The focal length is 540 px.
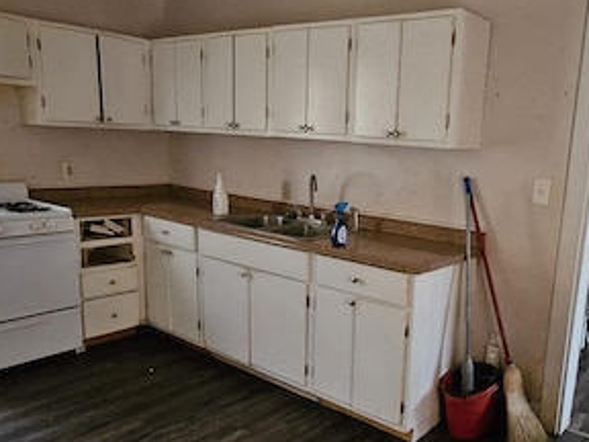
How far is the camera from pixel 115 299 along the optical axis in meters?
3.90

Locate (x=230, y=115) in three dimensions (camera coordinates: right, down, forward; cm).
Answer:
(-38, -67, 370)

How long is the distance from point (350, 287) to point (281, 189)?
4.45 feet

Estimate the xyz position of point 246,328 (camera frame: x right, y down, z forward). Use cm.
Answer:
(-26, 65, 327)

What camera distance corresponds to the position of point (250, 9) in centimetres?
391

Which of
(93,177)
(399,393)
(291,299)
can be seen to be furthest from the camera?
(93,177)

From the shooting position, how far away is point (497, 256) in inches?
107

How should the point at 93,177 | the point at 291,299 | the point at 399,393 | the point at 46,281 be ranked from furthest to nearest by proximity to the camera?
the point at 93,177 → the point at 46,281 → the point at 291,299 → the point at 399,393

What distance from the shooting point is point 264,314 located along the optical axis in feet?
10.3

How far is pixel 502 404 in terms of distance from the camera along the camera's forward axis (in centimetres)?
261

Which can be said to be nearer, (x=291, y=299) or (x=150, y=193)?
(x=291, y=299)

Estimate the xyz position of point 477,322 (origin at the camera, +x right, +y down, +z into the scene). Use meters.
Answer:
(1.01, 0.56, 2.81)

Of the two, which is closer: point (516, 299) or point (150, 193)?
point (516, 299)

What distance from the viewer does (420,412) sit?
2.56 m

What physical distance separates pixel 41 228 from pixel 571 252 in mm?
2966

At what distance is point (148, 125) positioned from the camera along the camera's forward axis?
425 cm

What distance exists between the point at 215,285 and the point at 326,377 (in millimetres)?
973

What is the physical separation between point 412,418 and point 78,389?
1904mm

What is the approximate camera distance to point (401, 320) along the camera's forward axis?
2.47 metres

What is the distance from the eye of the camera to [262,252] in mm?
3085

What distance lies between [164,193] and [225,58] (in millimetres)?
1555

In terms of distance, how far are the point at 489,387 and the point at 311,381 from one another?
37.5 inches

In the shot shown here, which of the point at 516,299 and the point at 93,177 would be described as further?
the point at 93,177
